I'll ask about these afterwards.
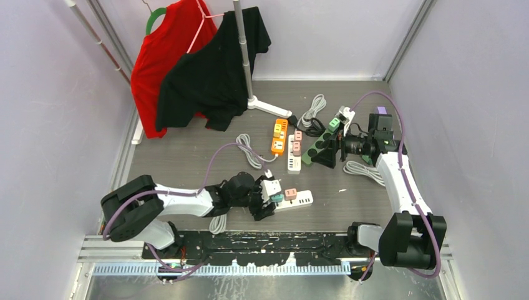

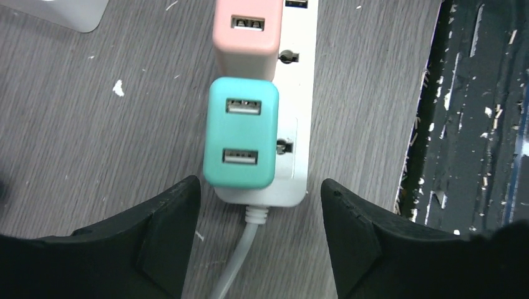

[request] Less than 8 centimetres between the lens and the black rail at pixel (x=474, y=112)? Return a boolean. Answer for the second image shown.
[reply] False
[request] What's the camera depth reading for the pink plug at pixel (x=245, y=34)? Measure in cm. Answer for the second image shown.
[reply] It's about 9.8 centimetres away.
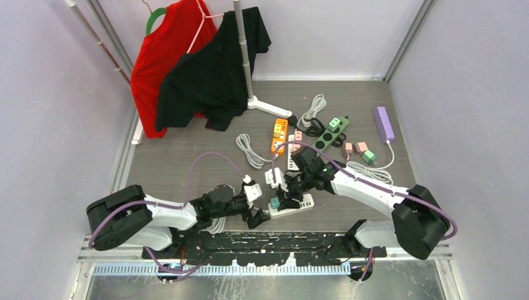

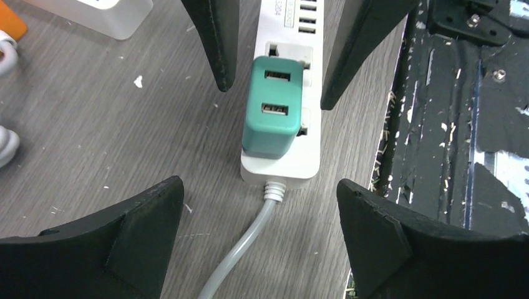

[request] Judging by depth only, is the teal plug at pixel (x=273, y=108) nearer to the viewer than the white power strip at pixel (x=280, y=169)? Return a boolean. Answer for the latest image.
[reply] True
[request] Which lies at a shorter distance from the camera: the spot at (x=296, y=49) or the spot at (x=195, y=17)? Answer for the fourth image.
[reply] That would be the spot at (x=195, y=17).
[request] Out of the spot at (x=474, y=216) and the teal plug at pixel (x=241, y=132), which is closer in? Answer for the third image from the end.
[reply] It looks like the teal plug at pixel (x=241, y=132) is nearer.
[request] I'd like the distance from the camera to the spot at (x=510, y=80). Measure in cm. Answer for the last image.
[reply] It's roughly 22.8 centimetres from the lens.
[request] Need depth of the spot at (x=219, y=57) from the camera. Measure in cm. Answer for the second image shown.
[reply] Depth: 10.5 centimetres.
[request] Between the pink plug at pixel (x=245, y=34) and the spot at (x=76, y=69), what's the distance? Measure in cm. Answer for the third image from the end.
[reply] Approximately 13.4 centimetres.
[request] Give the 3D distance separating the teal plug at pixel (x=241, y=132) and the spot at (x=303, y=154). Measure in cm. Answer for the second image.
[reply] They're about 5.5 centimetres apart.
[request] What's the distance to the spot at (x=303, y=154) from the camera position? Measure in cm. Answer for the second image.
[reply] It's 14.1 centimetres away.
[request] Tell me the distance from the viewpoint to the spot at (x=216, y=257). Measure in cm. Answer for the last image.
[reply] Its depth is about 17.2 centimetres.
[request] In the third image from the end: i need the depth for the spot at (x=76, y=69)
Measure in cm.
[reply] Roughly 17.0 centimetres from the viewpoint.
